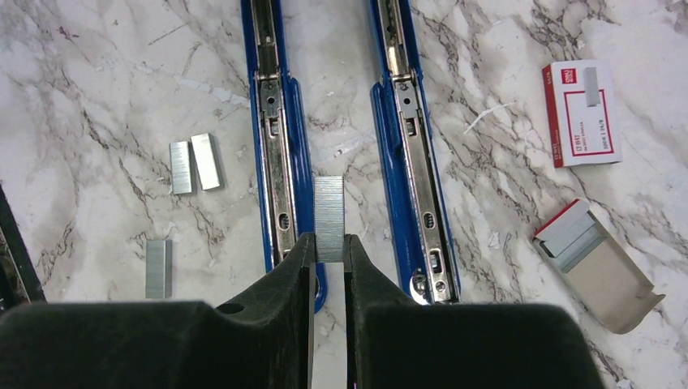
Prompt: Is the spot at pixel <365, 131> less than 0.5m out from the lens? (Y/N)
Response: Y

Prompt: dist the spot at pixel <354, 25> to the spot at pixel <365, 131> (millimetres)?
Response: It comes to 74mm.

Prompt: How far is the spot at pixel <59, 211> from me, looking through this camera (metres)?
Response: It's roughly 0.225m from the lens.

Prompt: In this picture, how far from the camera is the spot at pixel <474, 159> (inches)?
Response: Roughly 9.1in from the viewpoint.

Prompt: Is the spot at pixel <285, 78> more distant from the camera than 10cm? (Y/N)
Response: Y

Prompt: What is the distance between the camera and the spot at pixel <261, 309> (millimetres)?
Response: The depth is 72mm.

